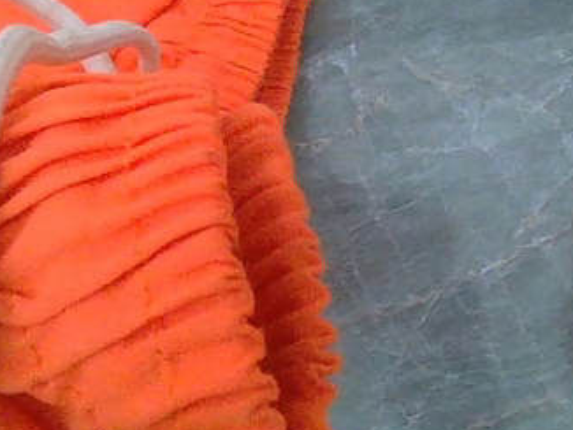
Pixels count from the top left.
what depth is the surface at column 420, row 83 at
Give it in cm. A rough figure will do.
24
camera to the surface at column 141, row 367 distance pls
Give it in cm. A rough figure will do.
7
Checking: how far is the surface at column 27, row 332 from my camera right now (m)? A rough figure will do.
0.08
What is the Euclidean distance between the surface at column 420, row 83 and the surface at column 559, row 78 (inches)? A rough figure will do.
2
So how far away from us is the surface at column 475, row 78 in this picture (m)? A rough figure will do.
0.24
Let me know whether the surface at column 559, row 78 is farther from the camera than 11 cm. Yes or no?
yes
